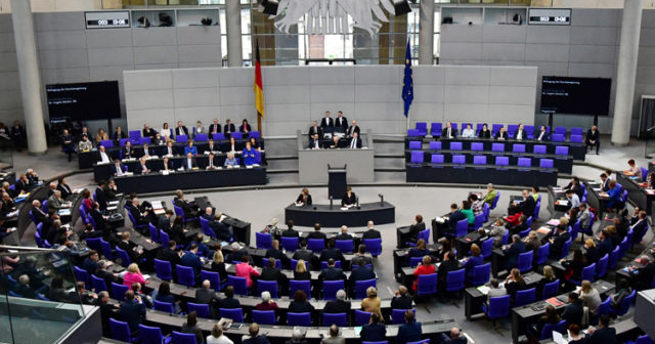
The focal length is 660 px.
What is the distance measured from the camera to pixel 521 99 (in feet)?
70.0

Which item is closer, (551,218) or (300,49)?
(551,218)

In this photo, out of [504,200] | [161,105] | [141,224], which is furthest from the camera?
[161,105]

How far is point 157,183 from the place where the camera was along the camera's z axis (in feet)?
60.6

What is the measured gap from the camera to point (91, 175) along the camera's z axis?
1990 centimetres

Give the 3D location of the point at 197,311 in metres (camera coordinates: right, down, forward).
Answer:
(-2.02, 2.16, 10.39)

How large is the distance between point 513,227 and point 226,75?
37.3 ft

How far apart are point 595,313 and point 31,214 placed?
11327mm

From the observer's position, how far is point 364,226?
51.6 feet

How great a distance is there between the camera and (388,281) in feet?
42.6

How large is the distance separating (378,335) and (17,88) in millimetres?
19024

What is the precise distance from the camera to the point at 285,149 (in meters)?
21.1

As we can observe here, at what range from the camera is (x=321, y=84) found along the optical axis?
21724 millimetres

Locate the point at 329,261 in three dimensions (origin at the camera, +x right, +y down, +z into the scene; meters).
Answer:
(0.03, 1.62, 12.11)

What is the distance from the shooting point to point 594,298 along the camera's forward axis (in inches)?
386

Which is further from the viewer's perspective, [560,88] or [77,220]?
[560,88]

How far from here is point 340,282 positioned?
11.4 m

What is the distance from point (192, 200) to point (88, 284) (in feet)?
19.0

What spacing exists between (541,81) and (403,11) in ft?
20.7

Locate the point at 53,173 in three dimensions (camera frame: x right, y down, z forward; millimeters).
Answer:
(-8108, 35, 19774)

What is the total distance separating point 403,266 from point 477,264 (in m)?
1.52

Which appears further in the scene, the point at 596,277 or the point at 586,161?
the point at 586,161

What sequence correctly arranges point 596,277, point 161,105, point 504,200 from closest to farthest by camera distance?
point 596,277 → point 504,200 → point 161,105
